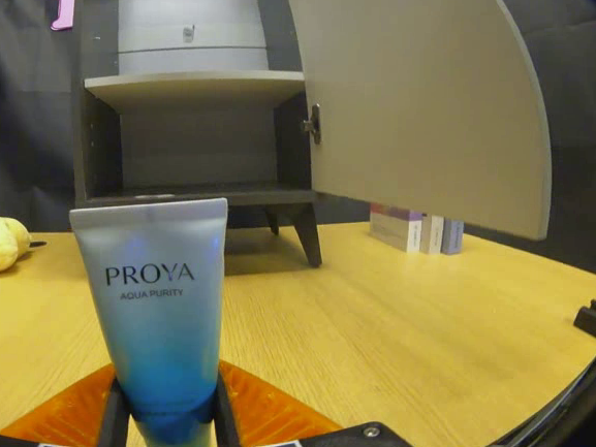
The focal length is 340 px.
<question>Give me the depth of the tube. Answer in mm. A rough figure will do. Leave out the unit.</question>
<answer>89</answer>
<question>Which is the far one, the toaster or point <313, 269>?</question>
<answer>no toaster in this image</answer>
